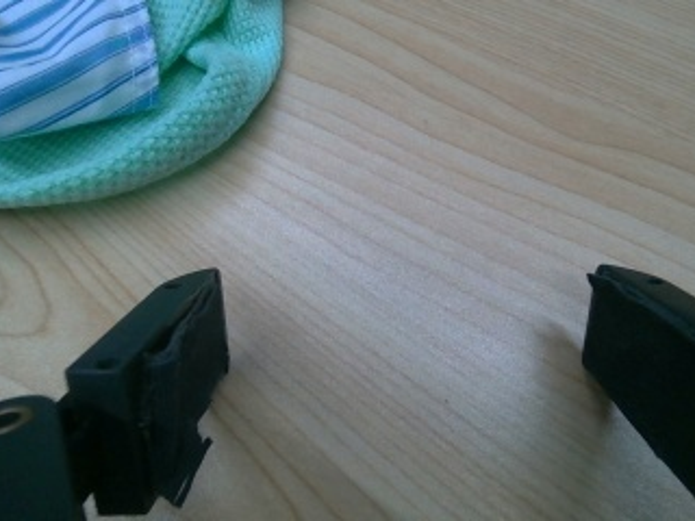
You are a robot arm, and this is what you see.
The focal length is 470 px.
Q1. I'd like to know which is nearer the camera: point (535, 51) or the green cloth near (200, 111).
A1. green cloth near (200, 111)

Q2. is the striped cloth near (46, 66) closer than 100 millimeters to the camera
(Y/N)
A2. N.

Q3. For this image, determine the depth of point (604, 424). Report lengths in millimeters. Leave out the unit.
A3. 94

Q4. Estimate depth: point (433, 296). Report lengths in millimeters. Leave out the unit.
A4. 109

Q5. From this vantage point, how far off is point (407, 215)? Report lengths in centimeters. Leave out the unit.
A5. 12.0

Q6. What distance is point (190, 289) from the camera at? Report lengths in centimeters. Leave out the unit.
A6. 8.0

